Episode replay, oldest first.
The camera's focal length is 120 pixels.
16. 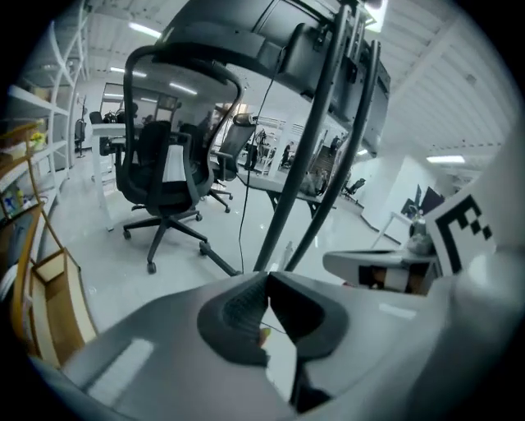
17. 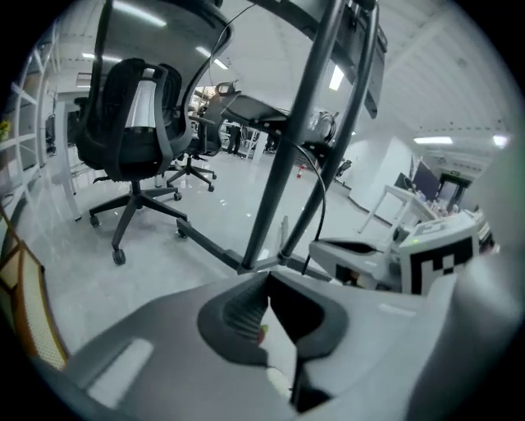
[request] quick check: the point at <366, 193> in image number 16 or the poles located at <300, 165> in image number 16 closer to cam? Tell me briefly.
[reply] The poles located at <300, 165> in image number 16.
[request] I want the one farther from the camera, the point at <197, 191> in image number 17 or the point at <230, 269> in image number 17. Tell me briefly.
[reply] Farther: the point at <197, 191> in image number 17
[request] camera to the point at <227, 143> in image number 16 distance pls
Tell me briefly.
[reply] I'd estimate 1237 millimetres.
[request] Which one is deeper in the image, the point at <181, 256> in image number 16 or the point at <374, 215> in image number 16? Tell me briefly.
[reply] It would be the point at <374, 215> in image number 16.
